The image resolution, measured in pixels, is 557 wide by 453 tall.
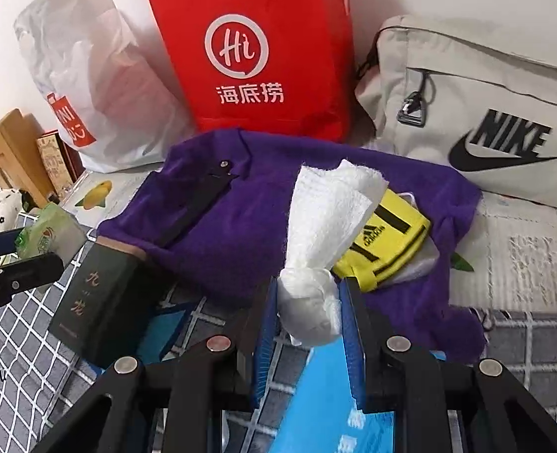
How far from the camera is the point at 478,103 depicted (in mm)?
245

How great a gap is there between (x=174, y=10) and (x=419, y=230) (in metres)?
0.376

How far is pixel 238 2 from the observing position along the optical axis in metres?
0.266

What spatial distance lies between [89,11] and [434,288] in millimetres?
495

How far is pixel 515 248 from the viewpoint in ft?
0.806

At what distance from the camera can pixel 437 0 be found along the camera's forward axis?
28.8cm

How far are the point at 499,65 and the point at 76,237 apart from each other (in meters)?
0.404

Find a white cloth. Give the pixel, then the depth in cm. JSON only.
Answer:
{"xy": [327, 217], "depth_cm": 12.3}

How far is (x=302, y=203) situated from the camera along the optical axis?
0.132 m

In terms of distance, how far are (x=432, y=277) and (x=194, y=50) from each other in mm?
369

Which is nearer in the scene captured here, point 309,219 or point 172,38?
point 309,219

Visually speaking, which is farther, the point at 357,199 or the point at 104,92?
the point at 104,92

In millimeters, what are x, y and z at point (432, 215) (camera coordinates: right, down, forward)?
(149, -9, 273)

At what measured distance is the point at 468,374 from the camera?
0.209ft

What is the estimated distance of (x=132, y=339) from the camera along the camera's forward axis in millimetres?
259

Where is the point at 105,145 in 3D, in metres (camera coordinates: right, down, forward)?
(-0.263, -0.116, 0.399)

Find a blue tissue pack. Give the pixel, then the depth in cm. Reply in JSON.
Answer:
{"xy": [327, 431], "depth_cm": 14.8}

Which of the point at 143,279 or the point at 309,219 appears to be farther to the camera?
the point at 143,279

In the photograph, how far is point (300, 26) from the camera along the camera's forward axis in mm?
271
